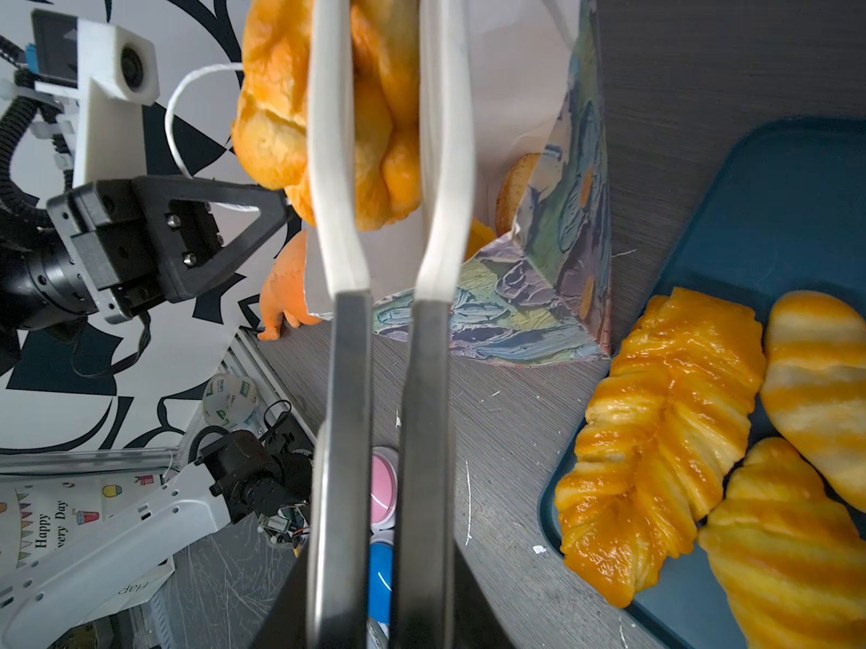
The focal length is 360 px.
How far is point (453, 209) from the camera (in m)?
0.070
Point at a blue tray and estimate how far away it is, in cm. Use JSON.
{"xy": [810, 214], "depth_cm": 26.6}
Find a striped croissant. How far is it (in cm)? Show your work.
Position in the image: (662, 440)
Endpoints: (589, 583), (729, 303)
Size in the image = √((729 − 589)² + (583 − 303)²) = 313 px
Actual size ≈ 21.9 cm
Depth = focal length × actual size / size in the image = 360 × 21.9 / 313 = 25.2 cm
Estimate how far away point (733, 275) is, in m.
0.285
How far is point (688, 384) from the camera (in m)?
0.265
